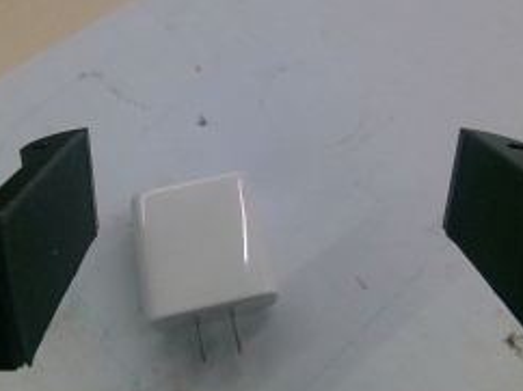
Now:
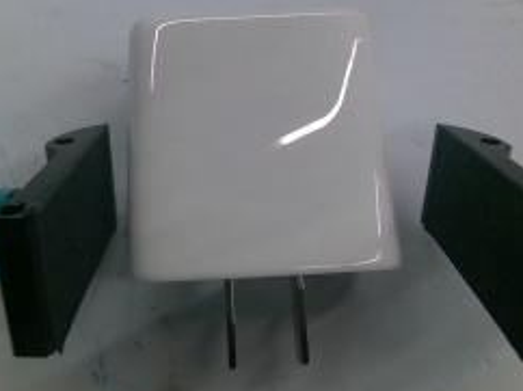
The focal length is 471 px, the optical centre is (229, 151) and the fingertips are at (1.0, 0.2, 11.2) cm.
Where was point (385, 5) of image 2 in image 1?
[266, 158]
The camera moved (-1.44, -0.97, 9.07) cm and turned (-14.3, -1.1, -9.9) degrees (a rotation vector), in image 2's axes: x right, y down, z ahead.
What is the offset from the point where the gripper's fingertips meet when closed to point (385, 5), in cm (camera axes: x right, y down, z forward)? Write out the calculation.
Same point in image 1: (266, 158)
Lens distortion: small
Without the rotation = (266, 158) rotated by (14.3, 1.1, 9.9) degrees = (285, 46)
Parallax in x = 285 - 385 = -100 px
Pixels from centre = 285 - 229 = 56 px
Depth = (focal length × move right - pixels from centre × move ahead) / parallax = (471 × (-1.44) - 56 × 9.07) / (-100) = (-678.24 - 507.92) / (-100) = -1186.16 / (-100) = 11.9 cm
Right of the camera = (x - centre x) × depth / focal length = (385 - 229) × 11.9 / 471 = 3.9 cm
Down from the camera = (y - centre y) × depth / focal length = (5 - 151) × 11.9 / 471 = -3.7 cm
Offset = (right, down, depth) - fingertips = (3.9, -3.7, 11.9) - (1.0, 0.2, 11.2) = (2.9, -3.9, 0.7) cm
Between the fingers? no
